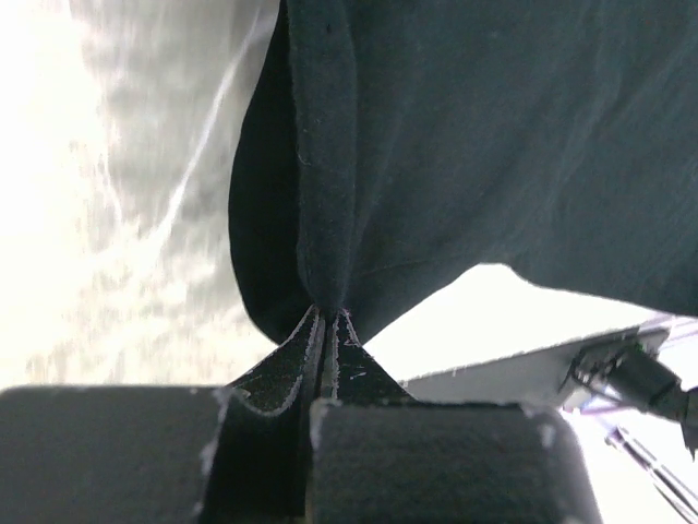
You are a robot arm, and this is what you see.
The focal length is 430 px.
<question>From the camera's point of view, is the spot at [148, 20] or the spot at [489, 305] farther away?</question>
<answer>the spot at [489, 305]</answer>
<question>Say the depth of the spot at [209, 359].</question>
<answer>about 235 millimetres</answer>
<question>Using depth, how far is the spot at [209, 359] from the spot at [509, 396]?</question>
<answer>about 355 millimetres</answer>
